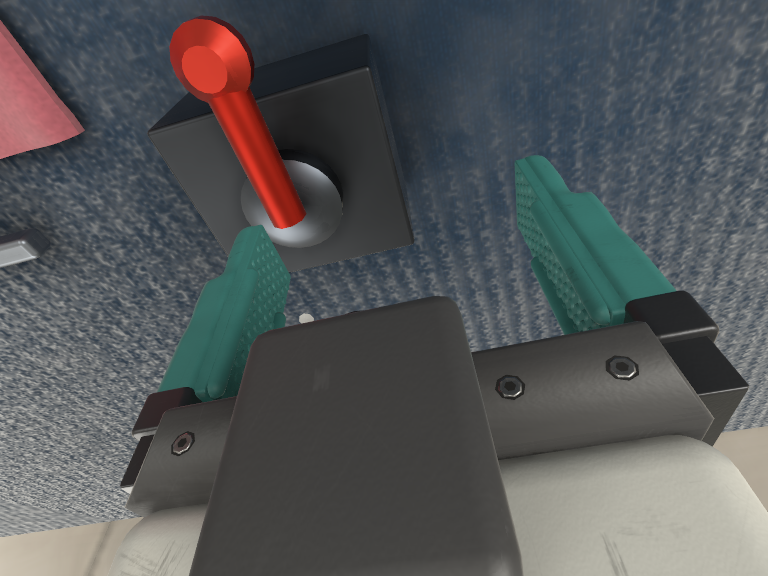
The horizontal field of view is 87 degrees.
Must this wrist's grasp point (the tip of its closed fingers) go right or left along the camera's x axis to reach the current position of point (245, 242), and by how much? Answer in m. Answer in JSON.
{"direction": "left", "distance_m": 0.053}

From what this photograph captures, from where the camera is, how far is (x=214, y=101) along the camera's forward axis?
0.14m

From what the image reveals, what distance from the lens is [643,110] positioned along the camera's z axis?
0.24m

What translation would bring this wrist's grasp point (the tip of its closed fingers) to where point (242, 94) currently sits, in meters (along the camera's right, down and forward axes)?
(-0.052, -0.042, -0.017)

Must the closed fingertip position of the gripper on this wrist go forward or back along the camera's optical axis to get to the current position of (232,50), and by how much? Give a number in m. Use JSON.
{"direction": "back", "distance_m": 0.027}

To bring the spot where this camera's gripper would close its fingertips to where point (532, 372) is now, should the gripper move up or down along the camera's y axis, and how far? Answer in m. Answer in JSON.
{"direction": "down", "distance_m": 0.039}

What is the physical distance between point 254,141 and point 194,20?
0.128 ft

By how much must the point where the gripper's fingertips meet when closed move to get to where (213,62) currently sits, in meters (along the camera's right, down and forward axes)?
(-0.057, -0.047, -0.028)

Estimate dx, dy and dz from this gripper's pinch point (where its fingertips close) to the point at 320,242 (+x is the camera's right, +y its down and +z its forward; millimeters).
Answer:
(-34, 2, 43)

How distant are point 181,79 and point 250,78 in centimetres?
2.3

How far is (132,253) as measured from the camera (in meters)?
0.29

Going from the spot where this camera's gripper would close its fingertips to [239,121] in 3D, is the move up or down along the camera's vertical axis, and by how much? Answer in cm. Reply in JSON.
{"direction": "up", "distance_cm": 3.4}

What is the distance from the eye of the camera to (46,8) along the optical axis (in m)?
0.19

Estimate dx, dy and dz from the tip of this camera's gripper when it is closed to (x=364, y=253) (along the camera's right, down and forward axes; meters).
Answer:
(-0.013, 0.006, 0.062)

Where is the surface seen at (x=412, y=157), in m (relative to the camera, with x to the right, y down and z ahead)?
(0.018, -0.081, 0.251)

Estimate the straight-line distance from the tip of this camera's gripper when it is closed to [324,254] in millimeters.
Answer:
71

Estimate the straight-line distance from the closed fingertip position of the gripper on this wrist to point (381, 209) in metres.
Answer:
0.05

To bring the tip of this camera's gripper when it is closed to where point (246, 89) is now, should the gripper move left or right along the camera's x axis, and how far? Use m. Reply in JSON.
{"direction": "left", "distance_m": 0.051}

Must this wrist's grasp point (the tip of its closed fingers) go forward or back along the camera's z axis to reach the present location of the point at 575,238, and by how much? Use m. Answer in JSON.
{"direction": "back", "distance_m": 0.052}

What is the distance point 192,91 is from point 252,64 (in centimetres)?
2.3
